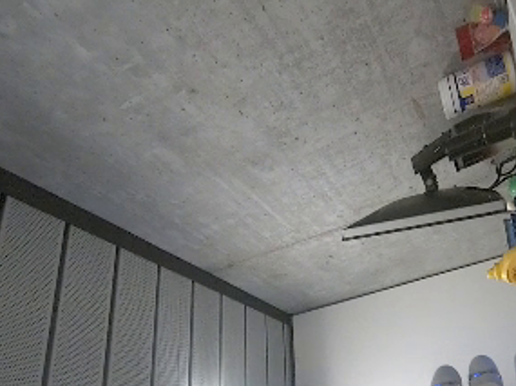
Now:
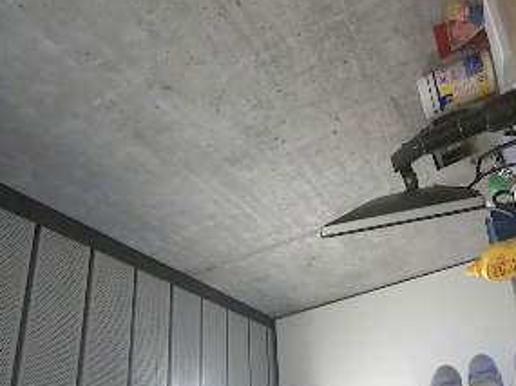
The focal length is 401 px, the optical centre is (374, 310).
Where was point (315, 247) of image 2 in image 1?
[333, 245]
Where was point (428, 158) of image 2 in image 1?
[447, 160]
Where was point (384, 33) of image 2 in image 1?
[406, 35]
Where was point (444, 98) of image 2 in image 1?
[464, 100]
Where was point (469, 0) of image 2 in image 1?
[493, 3]
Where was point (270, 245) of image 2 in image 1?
[289, 243]
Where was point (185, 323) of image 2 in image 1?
[205, 319]
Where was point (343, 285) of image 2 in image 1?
[359, 283]
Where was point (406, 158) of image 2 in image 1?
[427, 160]
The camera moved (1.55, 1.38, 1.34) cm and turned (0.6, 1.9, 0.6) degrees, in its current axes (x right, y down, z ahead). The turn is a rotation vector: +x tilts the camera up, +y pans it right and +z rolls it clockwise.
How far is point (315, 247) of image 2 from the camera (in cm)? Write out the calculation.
Match in image 1: (333, 245)
Lens distortion: small, but non-square pixels can throw off triangulation
Depth by eye ≈ 199.8 cm
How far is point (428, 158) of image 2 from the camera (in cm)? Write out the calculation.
Match in image 1: (447, 160)
Lens distortion: small, but non-square pixels can throw off triangulation
Depth by eye ≈ 155.0 cm
